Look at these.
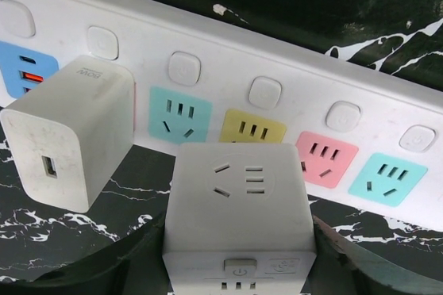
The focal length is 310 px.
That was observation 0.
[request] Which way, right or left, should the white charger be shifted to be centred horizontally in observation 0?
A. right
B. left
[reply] A
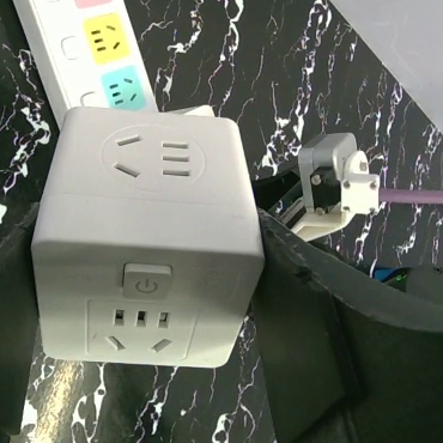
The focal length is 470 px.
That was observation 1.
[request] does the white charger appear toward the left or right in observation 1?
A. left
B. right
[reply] A
